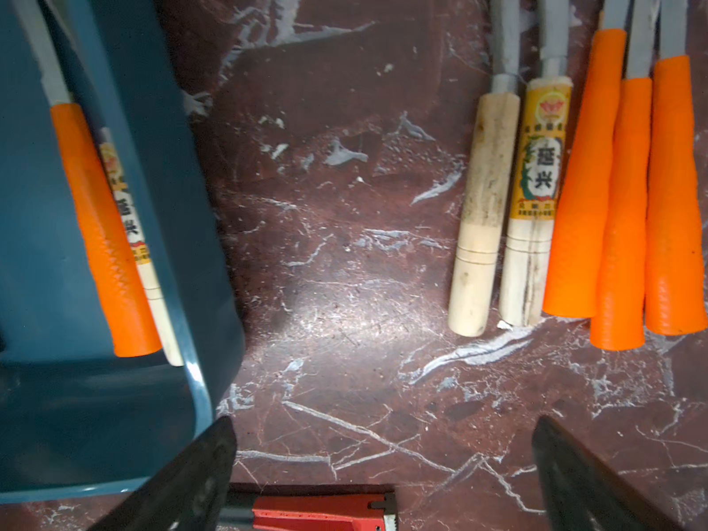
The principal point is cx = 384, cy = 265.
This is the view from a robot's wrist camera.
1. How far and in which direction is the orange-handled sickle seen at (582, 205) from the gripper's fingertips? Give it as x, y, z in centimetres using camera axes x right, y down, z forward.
(11.0, -7.9, 7.0)
